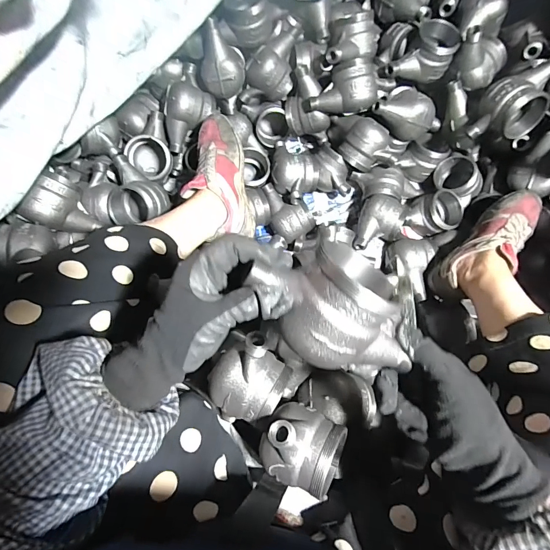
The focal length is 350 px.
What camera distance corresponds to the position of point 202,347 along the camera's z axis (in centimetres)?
25.5

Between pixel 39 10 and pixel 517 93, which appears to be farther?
pixel 517 93

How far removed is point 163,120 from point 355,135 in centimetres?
36.6

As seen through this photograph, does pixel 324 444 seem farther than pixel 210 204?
No

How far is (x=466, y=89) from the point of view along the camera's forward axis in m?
0.67

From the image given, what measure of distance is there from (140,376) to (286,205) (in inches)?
19.76

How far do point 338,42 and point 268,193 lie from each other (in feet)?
0.97

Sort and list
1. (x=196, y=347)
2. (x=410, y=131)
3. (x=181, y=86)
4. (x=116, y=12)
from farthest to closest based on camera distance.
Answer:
1. (x=410, y=131)
2. (x=181, y=86)
3. (x=116, y=12)
4. (x=196, y=347)

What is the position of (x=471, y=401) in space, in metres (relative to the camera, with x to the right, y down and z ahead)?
(0.151, 0.097, 0.270)

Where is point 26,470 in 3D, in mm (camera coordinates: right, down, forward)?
(-172, 135, 243)

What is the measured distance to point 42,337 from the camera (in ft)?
1.03

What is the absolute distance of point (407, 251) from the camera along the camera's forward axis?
0.67 m

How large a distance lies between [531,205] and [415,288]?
238 mm

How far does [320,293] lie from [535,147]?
62.5 centimetres

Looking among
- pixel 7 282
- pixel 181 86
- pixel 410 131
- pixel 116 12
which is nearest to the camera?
pixel 7 282

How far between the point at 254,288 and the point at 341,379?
253 millimetres

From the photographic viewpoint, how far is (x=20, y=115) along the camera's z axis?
48.1 centimetres

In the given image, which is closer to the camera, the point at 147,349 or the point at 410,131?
the point at 147,349

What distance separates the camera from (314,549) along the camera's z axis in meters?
0.32

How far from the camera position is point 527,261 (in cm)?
71.4

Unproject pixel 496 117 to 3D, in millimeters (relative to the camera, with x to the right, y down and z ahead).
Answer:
(379, -269, 602)

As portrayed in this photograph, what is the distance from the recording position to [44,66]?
1.654ft

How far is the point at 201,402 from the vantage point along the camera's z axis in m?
0.42
